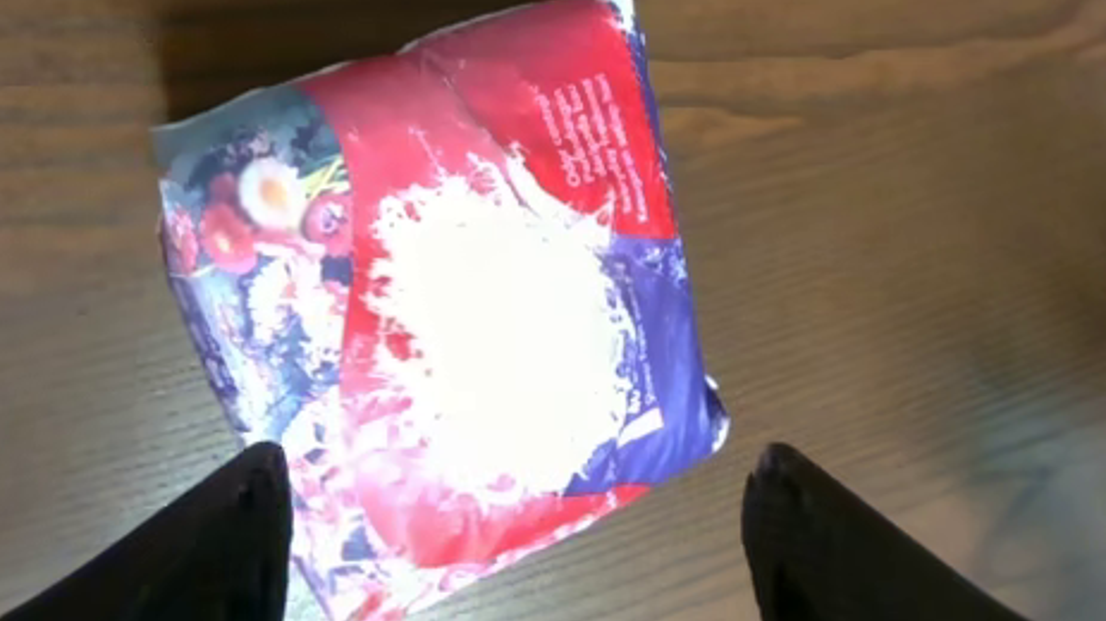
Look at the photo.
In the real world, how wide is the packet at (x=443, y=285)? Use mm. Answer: My estimate is 115 mm.
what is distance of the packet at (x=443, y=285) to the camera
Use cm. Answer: The camera is 17.4 cm from the packet at (x=443, y=285).
